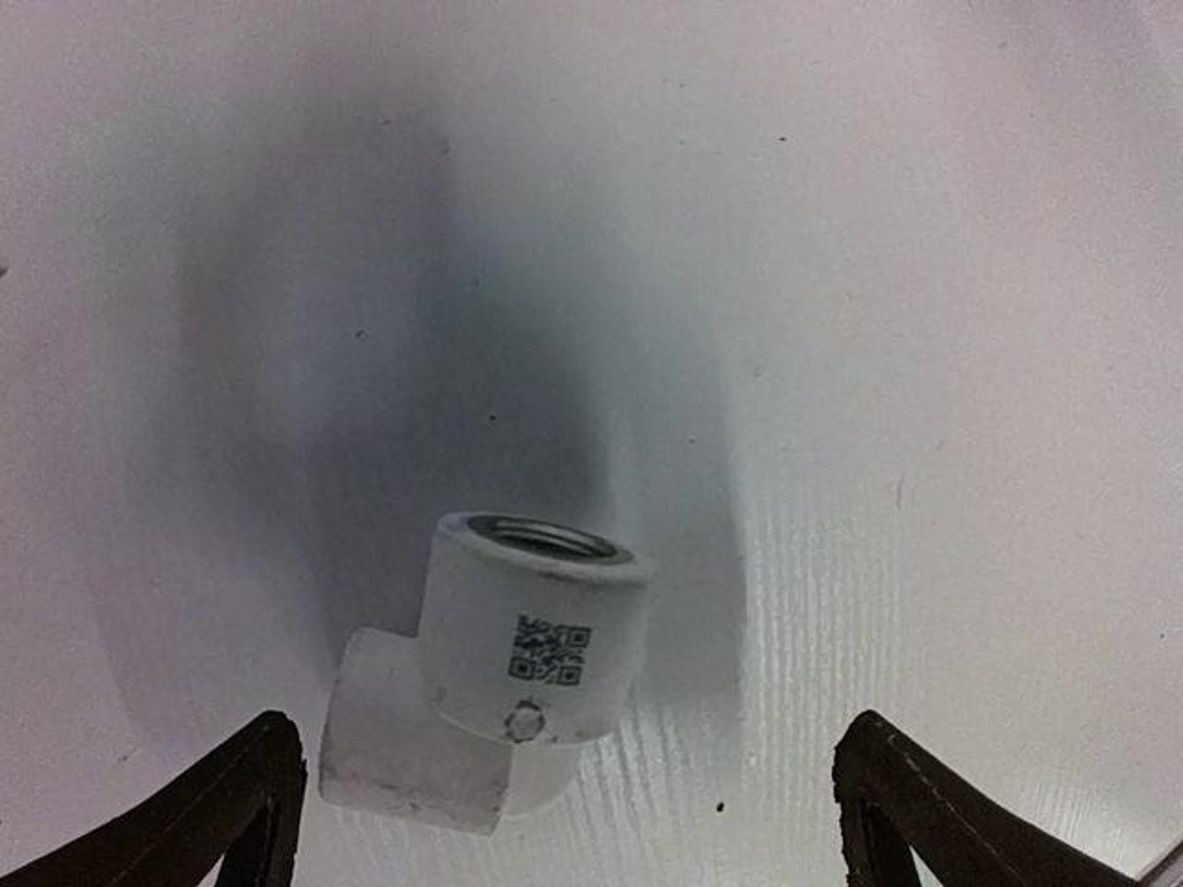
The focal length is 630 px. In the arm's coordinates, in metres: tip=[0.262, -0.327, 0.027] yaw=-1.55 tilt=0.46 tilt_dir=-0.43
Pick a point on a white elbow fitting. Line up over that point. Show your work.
White elbow fitting: pixel (457, 725)
Where the gripper would land: (577, 750)
Error right in the picture ≈ -0.019 m
Error up in the picture ≈ 0.006 m
Picture right, in the arm's axes = (cos(yaw), sin(yaw)) = (cos(-1.55), sin(-1.55)) = (0.021, -1.000)
Picture up, in the arm's axes = (-sin(yaw), cos(yaw)) = (1.000, 0.021)
Move = error right × picture right + error up × picture up = -0.019 × (0.021, -1.000) + 0.006 × (1.000, 0.021) = (0.006, 0.019) m
Target = tip + move = (0.262, -0.327) + (0.006, 0.019) = (0.268, -0.308) m
Distance to move = √(0.006² + 0.019²) = 0.01992 m
Lined up before the move (within 0.02 m)? 0.01992 < 0.02, so yes
